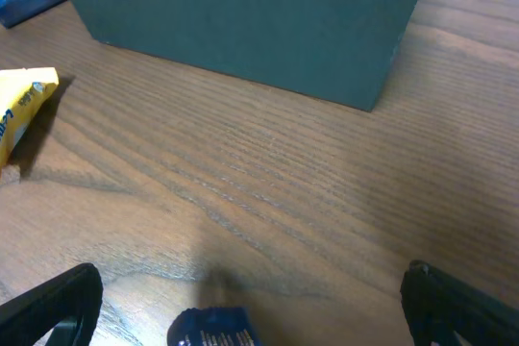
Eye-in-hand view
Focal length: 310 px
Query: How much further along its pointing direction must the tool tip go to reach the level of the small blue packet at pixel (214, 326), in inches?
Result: 0.5 in
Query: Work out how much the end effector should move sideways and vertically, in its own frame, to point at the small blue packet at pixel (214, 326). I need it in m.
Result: left 0.013 m and down 0.032 m
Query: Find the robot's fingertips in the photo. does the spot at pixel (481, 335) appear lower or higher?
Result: lower
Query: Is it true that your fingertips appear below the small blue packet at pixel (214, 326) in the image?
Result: no
